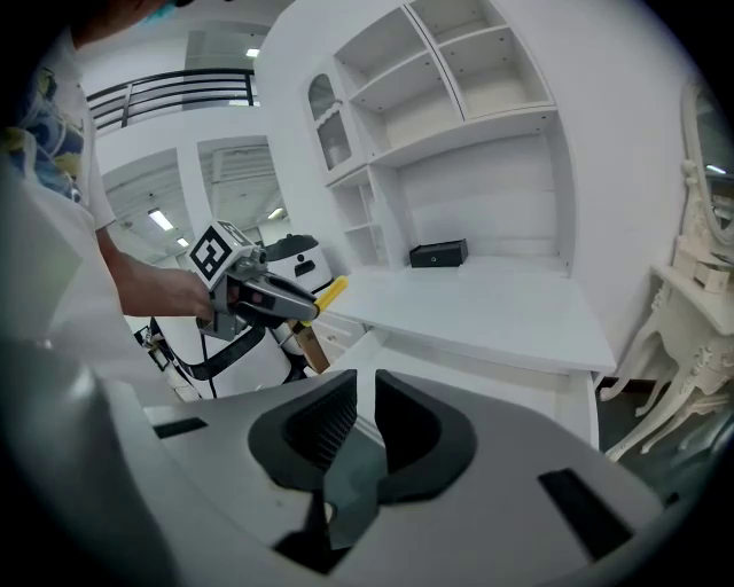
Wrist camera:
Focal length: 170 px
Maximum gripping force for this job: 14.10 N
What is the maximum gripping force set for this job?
The maximum gripping force is 14.10 N.

which is nearer, the spot at 453,195 or the yellow handle at 323,295
The yellow handle at 323,295.

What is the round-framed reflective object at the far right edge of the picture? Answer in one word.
Mirror

Depth-wise, the spot at 325,229 or the spot at 240,303: which comes first?
The spot at 240,303.

From the viewpoint of this shot, is the spot at 231,237 under 4 inches away? Return a boolean.
False

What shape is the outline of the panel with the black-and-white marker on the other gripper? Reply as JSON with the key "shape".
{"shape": "square"}

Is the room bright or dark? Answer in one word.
Bright

